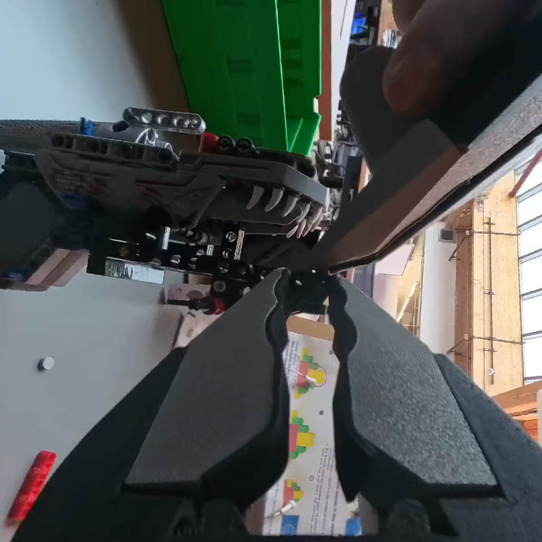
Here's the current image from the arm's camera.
the spot at (490, 128) depth from viewpoint	99 mm.
front-most of the spot at (268, 50), the spot at (510, 168)	The spot at (510, 168).
the lego model at (141, 205) depth	157 mm.
